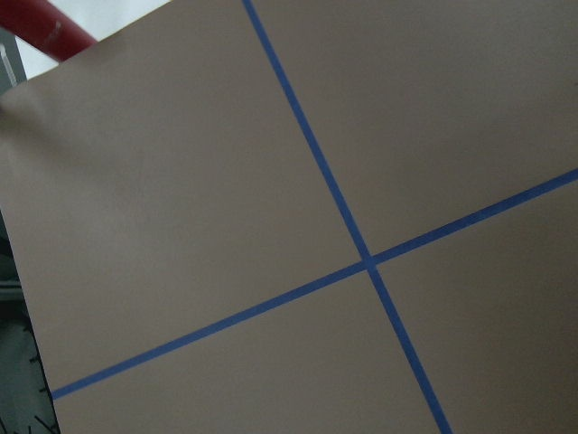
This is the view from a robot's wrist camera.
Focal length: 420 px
- Has the surface at (102,271) got more than 10 inches of space between it and the camera?
- yes
- How much distance separates the camera from the surface at (438,124) in inches? Reply in plain English.
- Roughly 17.1 inches.
- Distance from camera to the surface at (134,182): does it exceed 30 inches?
- no
